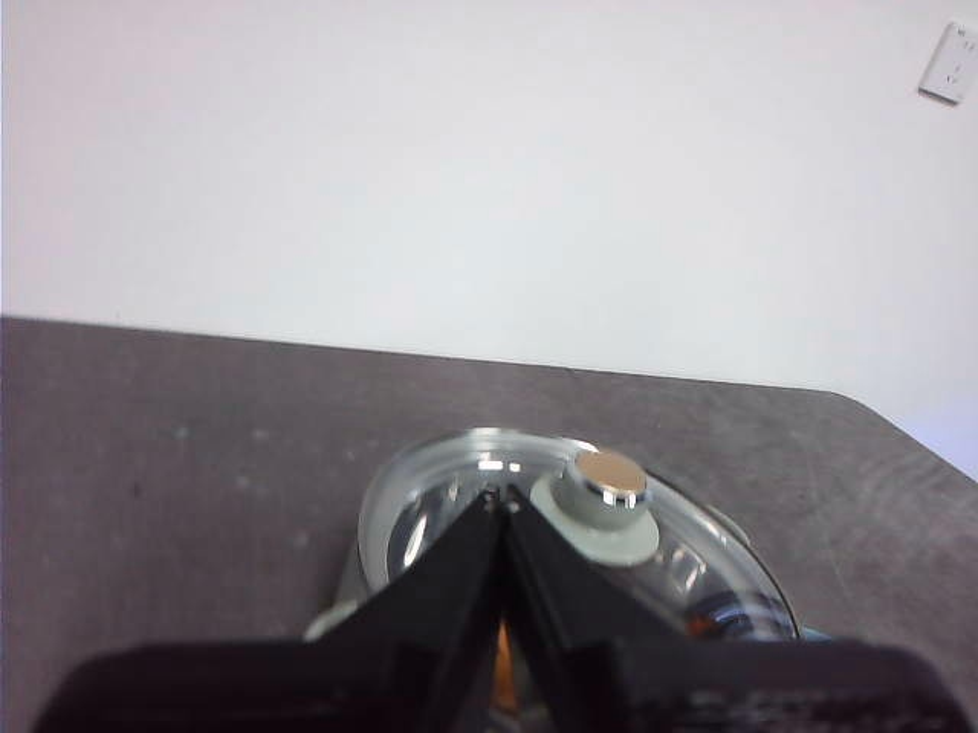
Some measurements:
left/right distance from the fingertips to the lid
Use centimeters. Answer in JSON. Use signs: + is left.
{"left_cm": -10.9}
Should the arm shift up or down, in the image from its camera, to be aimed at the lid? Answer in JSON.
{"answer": "down"}
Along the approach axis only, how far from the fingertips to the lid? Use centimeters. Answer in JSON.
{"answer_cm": 26.4}
